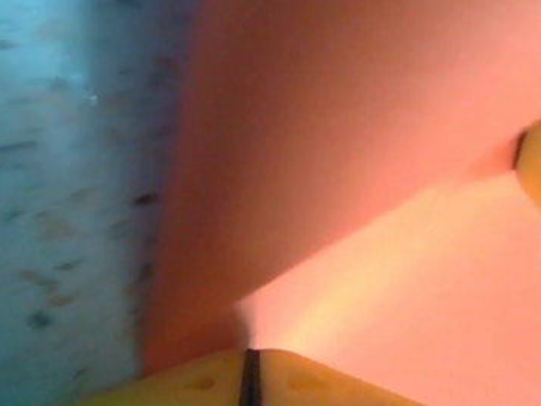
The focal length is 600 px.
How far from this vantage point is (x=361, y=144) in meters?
0.081

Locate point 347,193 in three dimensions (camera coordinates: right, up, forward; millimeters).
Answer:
(11, 2, 86)

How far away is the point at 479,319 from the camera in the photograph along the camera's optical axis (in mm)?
149

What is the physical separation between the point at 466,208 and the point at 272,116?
2.37 inches

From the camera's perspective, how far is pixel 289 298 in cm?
9.2

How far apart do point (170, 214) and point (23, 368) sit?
2.4 centimetres

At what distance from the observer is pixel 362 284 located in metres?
0.104

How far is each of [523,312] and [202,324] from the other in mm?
117

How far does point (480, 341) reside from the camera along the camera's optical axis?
0.515ft

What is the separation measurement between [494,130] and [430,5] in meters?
0.039

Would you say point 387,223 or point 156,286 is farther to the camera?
point 387,223

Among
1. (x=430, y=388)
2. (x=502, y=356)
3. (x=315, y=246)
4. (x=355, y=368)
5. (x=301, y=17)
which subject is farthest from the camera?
(x=502, y=356)

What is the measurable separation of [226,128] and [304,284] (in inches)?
1.37

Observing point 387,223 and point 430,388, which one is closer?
point 387,223

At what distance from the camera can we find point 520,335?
6.97 inches

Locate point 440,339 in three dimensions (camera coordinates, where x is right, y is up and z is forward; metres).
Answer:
(0.039, -0.031, 0.139)

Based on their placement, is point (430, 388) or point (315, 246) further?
point (430, 388)

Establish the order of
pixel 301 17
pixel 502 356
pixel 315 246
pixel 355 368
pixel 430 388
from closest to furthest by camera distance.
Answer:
pixel 301 17 → pixel 315 246 → pixel 355 368 → pixel 430 388 → pixel 502 356

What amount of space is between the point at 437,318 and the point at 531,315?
58 millimetres

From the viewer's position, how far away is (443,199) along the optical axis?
0.107m

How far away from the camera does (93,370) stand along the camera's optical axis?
7.5 cm

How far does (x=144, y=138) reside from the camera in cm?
6.3

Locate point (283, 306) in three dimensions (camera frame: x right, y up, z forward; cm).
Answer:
(0.2, -1.6, 9.2)
